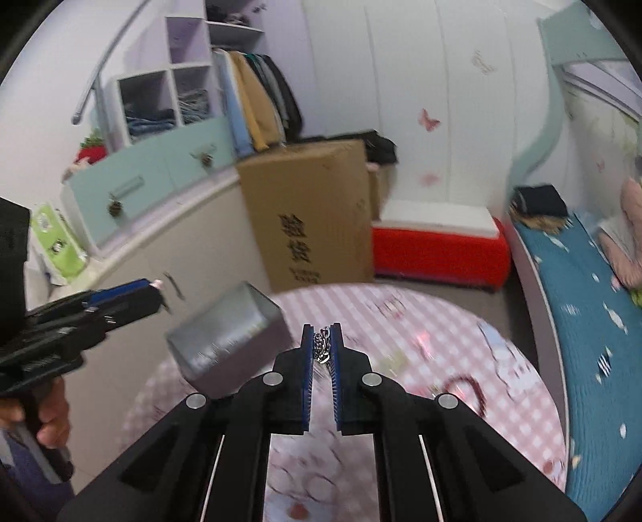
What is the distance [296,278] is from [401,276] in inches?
24.13

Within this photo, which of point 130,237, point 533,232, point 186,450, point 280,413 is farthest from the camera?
point 533,232

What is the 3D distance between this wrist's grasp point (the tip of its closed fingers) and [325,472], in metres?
0.173

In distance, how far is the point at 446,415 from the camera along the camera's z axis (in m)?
0.061

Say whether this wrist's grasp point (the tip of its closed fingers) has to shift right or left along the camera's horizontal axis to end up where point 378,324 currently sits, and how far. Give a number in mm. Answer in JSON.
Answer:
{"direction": "right", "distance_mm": 77}

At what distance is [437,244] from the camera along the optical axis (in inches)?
45.03

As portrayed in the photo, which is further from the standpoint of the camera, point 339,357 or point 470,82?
point 470,82

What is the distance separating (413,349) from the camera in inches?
11.32

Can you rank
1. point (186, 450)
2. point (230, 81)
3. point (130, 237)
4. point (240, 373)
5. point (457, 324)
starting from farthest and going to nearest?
point (230, 81), point (130, 237), point (457, 324), point (240, 373), point (186, 450)

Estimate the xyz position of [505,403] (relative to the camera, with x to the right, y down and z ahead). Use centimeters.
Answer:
(20.8, 15.3, 19.2)

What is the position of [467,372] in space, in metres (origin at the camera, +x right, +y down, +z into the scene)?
(0.173, 0.124, 0.242)

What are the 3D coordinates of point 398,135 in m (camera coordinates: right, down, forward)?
(0.431, -0.756, 1.220)

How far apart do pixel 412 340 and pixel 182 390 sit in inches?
12.73

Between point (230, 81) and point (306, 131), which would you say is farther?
point (306, 131)

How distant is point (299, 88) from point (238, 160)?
2.006 ft

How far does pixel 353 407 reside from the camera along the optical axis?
72 mm

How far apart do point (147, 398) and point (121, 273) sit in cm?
47.3

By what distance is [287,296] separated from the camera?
0.411 meters

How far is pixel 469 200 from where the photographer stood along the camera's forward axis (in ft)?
4.155

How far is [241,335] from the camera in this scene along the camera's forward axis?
0.876 ft

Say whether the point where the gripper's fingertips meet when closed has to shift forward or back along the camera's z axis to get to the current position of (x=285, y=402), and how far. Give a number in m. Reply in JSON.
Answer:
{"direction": "back", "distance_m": 0.058}

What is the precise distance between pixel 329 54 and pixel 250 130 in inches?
28.07

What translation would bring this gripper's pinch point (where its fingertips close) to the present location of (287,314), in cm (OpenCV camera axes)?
(-5.6, 3.4, 24.9)

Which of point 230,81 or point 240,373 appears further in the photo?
point 230,81

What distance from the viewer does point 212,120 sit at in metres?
0.848

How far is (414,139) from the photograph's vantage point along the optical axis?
3.928ft

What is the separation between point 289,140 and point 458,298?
4.229ft
